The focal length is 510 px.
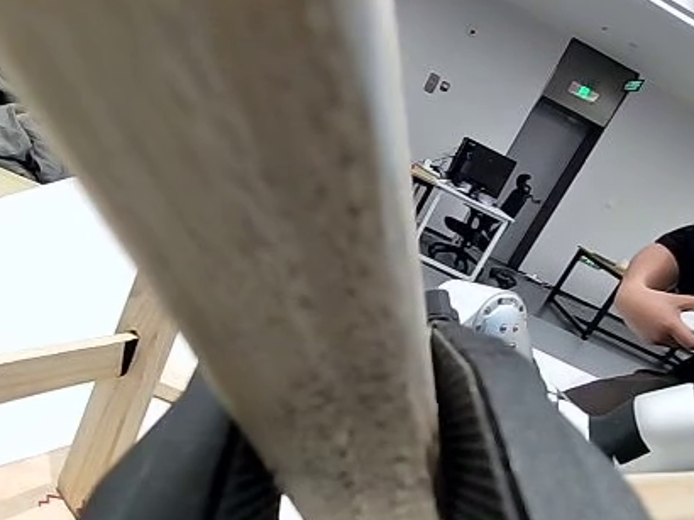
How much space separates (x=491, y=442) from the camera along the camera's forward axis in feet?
0.18

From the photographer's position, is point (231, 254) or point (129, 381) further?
point (129, 381)

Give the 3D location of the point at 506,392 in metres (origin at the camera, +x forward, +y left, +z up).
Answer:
(0.062, -0.020, -0.017)

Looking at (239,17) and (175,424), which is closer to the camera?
(239,17)

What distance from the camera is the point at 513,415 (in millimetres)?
59

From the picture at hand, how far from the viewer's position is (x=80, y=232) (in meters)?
0.77

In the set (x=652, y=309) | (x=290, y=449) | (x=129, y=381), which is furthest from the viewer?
(x=652, y=309)

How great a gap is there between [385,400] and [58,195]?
3.053 feet

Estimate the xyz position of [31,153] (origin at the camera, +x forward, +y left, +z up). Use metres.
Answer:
(1.421, 0.823, 0.271)

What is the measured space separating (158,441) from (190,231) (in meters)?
0.03

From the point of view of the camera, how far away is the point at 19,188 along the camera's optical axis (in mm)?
841

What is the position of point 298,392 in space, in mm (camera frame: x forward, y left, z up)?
(59, 6, -15)

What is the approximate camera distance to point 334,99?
0.04 meters

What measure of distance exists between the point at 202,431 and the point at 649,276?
3.193 feet

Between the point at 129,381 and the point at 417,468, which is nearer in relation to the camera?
the point at 417,468

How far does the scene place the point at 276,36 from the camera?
41 mm

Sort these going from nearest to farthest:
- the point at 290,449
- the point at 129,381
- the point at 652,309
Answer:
the point at 290,449, the point at 129,381, the point at 652,309

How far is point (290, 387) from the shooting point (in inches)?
2.30

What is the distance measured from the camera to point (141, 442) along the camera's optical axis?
0.06m

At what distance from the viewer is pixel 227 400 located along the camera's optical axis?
6.1cm

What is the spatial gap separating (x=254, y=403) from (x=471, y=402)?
0.03m
